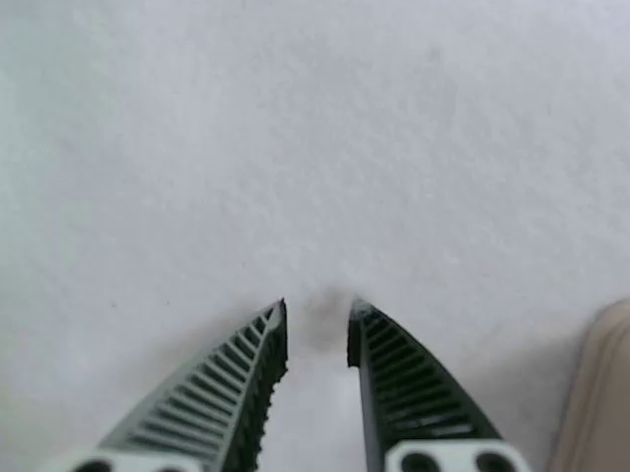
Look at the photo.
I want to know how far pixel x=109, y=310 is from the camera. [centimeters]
roughly 13.5 centimeters
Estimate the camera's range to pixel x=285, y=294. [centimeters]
roughly 13.3 centimeters
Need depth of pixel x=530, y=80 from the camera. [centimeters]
roughly 12.7 centimeters
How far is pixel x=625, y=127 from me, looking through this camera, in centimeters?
roughly 12.5 centimeters
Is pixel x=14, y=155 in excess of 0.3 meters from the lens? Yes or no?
no
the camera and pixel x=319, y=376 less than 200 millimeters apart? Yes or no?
yes
